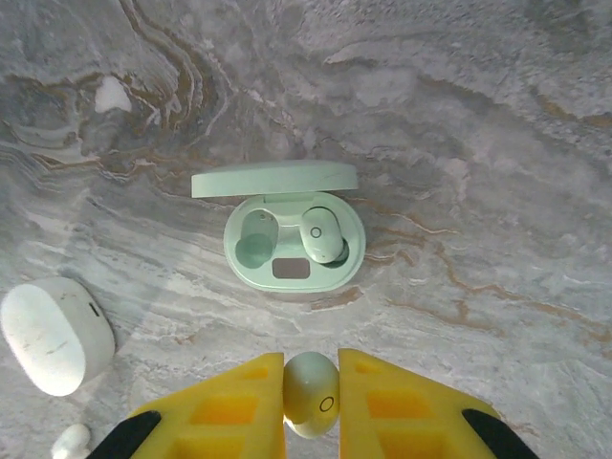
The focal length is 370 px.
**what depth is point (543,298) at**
0.145 m.

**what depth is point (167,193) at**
0.183 m.

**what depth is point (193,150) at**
0.177 m.

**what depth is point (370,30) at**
0.152 m.

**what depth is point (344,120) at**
0.158 m.

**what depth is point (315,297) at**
0.169 m.

